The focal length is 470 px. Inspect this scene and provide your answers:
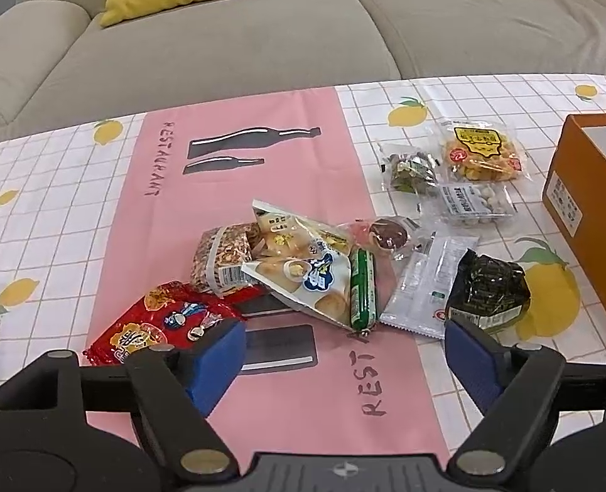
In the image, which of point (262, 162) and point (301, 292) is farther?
point (262, 162)

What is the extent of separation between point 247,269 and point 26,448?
1.018 feet

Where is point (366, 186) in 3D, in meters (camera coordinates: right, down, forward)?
(0.071, -0.067, 0.522)

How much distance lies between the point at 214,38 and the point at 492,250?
668 mm

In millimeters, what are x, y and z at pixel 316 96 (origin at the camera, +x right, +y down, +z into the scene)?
(17, -219, 667)

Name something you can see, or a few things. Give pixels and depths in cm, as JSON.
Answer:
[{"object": "cloth", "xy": [29, 197], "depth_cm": 56.3}]

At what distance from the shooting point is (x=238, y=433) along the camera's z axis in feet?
1.11

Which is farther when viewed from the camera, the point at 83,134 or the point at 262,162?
the point at 83,134

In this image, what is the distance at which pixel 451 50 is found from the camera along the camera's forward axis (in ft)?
2.50

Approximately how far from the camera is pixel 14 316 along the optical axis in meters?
0.43

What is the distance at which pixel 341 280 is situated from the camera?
0.40m

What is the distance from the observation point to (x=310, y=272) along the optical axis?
0.38 meters

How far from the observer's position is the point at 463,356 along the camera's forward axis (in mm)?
124

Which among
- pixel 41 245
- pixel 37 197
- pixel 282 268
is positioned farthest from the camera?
pixel 37 197

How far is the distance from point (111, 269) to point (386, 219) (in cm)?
28.7

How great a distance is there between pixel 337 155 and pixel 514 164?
8.41 inches

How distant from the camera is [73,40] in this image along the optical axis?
1030mm

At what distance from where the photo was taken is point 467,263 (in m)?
0.41
